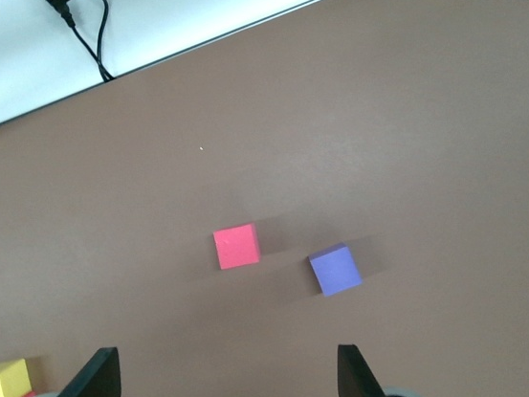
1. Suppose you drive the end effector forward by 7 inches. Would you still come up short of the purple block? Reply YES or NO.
YES.
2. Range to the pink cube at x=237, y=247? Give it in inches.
22.3
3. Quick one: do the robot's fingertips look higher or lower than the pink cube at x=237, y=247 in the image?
Lower.
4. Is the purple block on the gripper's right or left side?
right
